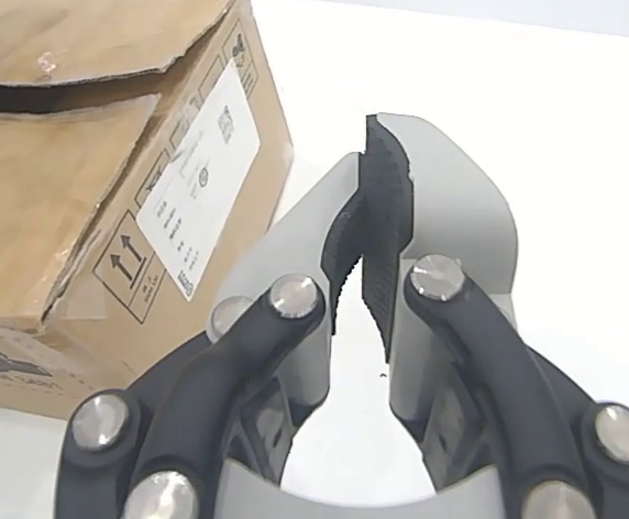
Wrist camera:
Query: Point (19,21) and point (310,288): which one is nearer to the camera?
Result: Point (310,288) is nearer.
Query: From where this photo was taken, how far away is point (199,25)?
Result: 27.9 cm, roughly.
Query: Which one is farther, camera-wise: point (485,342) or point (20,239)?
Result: It's point (20,239).
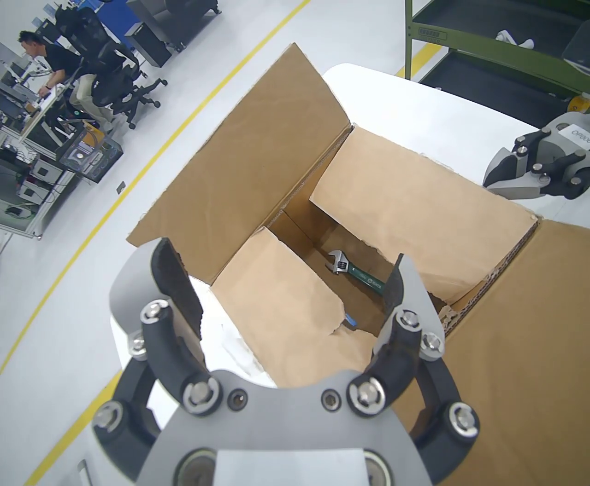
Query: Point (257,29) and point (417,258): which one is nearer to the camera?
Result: Point (417,258) is nearer.
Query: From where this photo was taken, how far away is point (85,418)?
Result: 134.2 cm, roughly.
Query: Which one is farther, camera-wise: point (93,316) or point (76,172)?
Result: It's point (76,172).
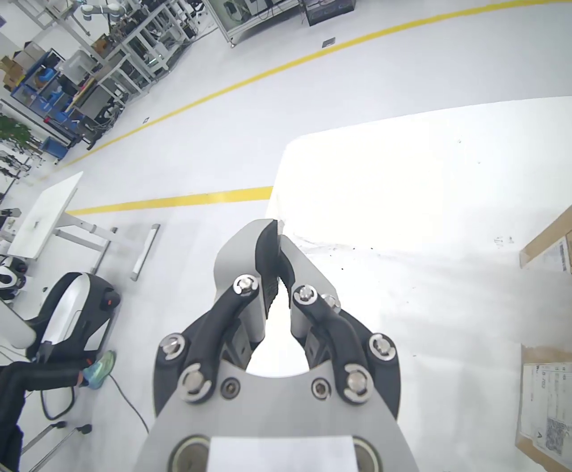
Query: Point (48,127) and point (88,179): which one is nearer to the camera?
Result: Point (88,179) is nearer.
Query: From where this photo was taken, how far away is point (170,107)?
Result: 280.3 cm, roughly.
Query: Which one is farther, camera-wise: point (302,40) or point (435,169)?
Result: It's point (302,40).
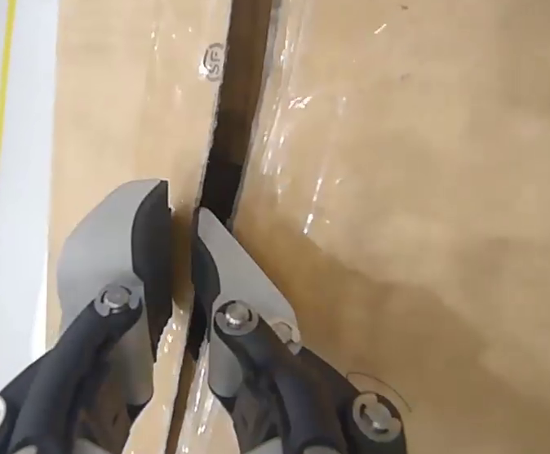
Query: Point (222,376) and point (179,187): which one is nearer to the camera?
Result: Point (222,376) is nearer.
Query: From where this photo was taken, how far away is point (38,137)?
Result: 164.0 cm, roughly.
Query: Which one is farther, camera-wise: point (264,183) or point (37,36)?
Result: It's point (37,36).
